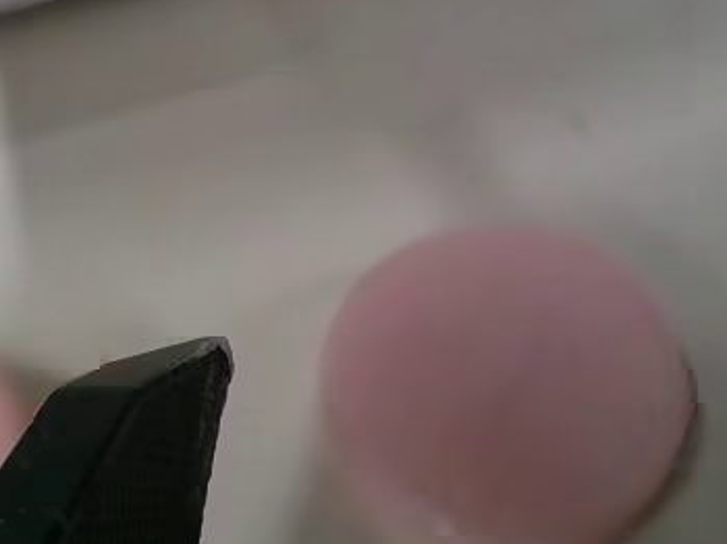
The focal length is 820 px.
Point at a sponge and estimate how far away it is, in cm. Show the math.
Position in the image: (509, 391)
Opposite edges: (336, 314), (669, 475)
Size in pixels = √((669 − 336)² + (475 − 314)²) = 370 px
Actual size ≈ 5.7 cm
Depth = focal length × actual size / size in pixels = 820 × 5.7 / 370 = 12.6 cm
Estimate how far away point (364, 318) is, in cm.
13.5
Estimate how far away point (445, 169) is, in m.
0.16
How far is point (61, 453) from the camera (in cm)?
6.6
